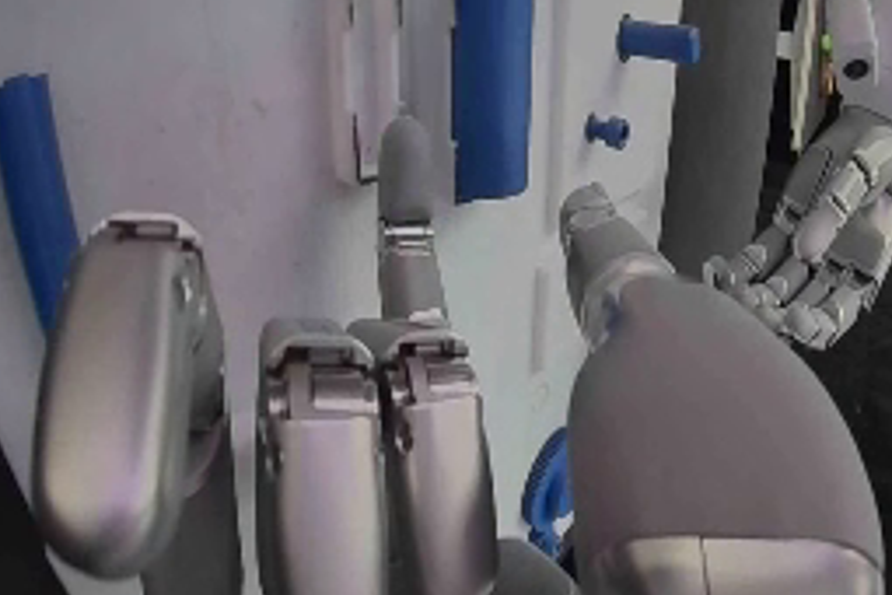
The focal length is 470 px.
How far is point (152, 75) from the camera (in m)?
0.093
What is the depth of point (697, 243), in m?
0.437
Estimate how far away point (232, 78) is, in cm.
10.9
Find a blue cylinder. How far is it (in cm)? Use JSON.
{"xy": [494, 12], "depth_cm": 13.3}
